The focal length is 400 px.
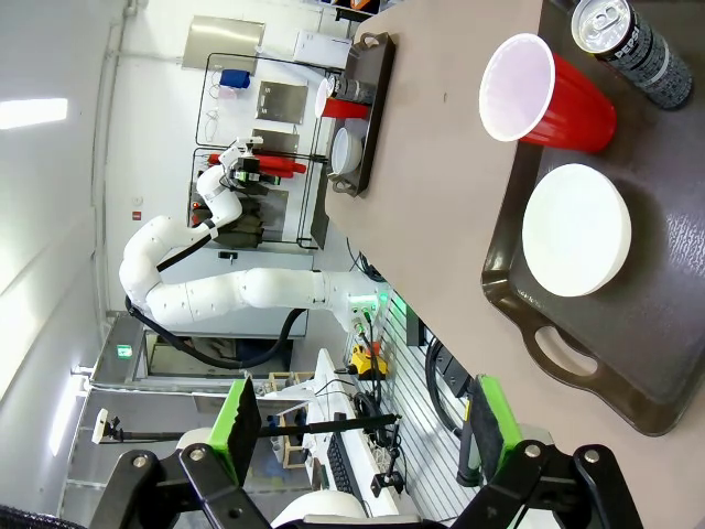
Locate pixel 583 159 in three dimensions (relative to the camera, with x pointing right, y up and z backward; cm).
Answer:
(23.0, 11.3, -34.1)

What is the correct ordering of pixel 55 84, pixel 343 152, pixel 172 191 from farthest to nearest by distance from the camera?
1. pixel 172 191
2. pixel 55 84
3. pixel 343 152

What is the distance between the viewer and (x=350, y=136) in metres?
0.955

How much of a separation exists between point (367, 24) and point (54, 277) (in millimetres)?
3104

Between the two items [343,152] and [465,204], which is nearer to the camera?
[465,204]

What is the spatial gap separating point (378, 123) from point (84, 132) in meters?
3.541

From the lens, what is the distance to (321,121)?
14.600ft

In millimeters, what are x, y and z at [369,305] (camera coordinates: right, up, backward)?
(46, -94, -1115)

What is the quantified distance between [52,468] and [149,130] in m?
3.512

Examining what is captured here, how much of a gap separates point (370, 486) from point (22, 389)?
104.32 inches

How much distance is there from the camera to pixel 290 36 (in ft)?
12.833

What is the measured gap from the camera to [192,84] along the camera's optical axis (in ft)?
12.399

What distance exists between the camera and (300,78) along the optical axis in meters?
4.180

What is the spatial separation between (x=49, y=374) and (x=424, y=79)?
11.279 feet

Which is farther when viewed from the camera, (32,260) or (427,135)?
(32,260)

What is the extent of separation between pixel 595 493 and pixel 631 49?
268mm

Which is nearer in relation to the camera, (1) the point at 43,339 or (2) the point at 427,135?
(2) the point at 427,135

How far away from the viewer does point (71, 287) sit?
3097mm

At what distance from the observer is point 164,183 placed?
4073mm

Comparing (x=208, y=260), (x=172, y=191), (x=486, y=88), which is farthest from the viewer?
(x=208, y=260)

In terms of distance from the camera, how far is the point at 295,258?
490.9 cm

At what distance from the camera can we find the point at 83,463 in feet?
8.174

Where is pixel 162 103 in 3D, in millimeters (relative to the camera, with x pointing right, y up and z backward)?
(-2085, 1850, -3739)
